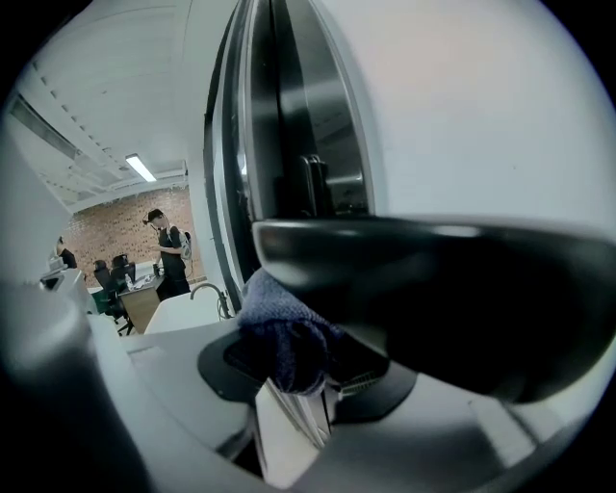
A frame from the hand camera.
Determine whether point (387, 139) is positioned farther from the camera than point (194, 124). no
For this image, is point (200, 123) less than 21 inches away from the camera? no
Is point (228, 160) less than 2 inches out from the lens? no
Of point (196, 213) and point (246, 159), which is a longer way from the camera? Point (196, 213) is further.
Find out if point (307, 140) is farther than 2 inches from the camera yes
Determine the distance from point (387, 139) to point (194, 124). ~98.2 inches
